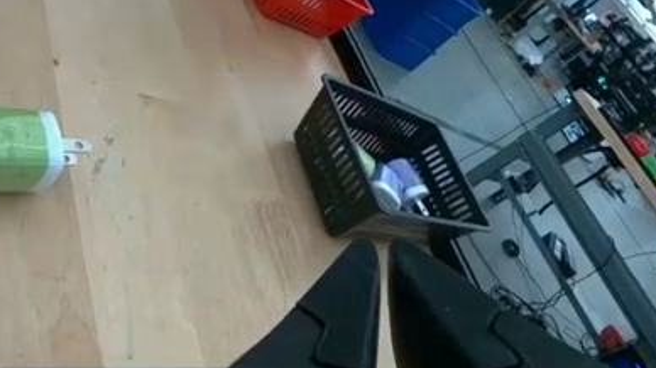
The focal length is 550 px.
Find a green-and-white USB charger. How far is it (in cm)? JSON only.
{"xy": [7, 154], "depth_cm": 20.0}
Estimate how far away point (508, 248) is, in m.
2.716
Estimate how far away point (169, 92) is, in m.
0.332
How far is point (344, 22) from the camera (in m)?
0.530
